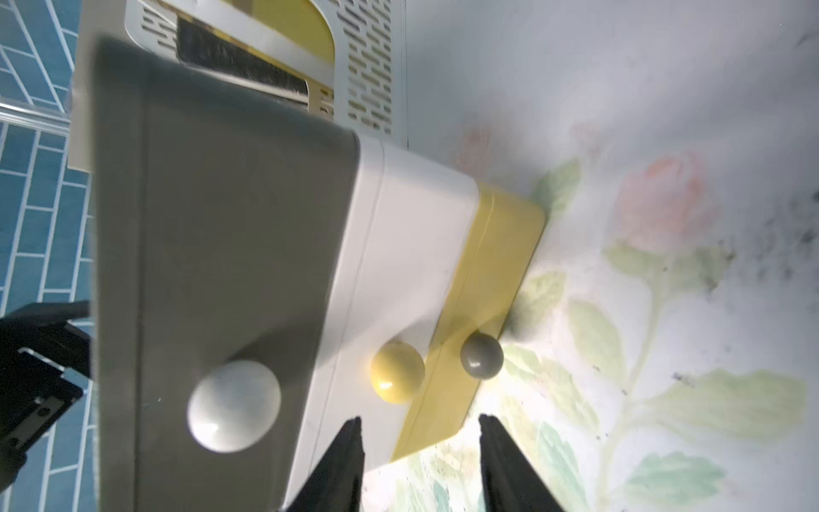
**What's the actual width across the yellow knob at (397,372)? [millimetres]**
Approx. 28 mm

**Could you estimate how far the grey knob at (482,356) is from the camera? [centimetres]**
Approx. 18.8 cm

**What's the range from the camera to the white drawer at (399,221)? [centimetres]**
Approx. 13.1 cm

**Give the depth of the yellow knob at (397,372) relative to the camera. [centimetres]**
Approx. 14.5 cm

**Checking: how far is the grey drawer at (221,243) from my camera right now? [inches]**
Approx. 3.8 in

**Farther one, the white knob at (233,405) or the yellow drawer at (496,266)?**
The yellow drawer

